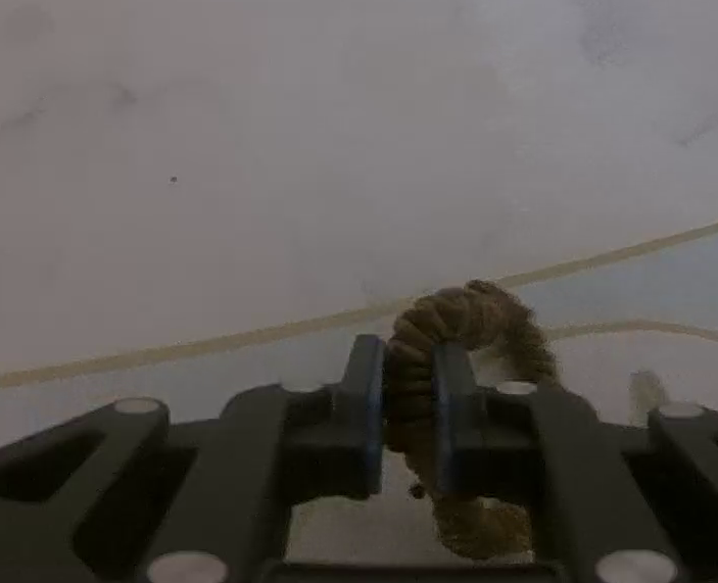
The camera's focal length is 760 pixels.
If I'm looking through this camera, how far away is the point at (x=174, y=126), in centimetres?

23.1

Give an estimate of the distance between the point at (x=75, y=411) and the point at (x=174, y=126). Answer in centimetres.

9.8

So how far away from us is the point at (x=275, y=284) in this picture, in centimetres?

21.0

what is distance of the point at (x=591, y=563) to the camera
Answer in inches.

2.5

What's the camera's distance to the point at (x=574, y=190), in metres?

0.253

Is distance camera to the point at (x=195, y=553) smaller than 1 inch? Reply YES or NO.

NO

